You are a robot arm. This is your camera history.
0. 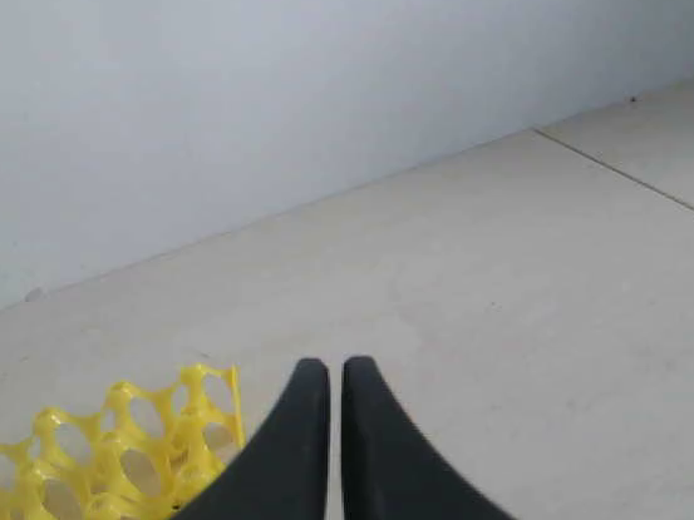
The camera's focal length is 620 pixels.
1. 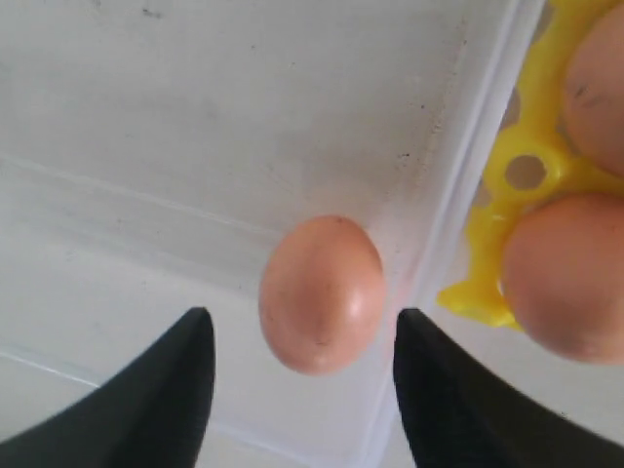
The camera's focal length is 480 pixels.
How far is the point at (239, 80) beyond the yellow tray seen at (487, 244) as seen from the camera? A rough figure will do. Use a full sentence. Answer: Subtracting the depth of the yellow tray seen at (487, 244) from that of the point at (239, 80) gives 4 centimetres.
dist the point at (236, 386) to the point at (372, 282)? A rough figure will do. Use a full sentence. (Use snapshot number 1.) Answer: A string stretched from the point at (236, 386) to the point at (372, 282) would measure 11 centimetres.
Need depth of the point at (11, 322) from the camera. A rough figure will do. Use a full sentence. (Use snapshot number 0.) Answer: The range from the camera to the point at (11, 322) is 64 centimetres.
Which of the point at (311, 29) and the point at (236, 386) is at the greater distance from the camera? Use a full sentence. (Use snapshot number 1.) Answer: Comparing how far the point at (311, 29) and the point at (236, 386) are from the camera, the farther is the point at (236, 386).
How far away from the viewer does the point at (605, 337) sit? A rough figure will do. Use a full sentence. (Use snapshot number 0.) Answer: The camera sees the point at (605, 337) at a depth of 41 centimetres.
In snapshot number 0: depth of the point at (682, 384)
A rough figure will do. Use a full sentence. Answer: In camera coordinates, the point at (682, 384) has a depth of 36 centimetres.
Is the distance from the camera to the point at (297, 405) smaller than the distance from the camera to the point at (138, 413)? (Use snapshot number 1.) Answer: No
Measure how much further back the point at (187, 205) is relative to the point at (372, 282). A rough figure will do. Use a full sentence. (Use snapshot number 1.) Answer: The distance from the camera to the point at (187, 205) exceeds that to the point at (372, 282) by 5 centimetres.
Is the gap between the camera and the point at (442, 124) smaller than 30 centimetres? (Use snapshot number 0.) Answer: No
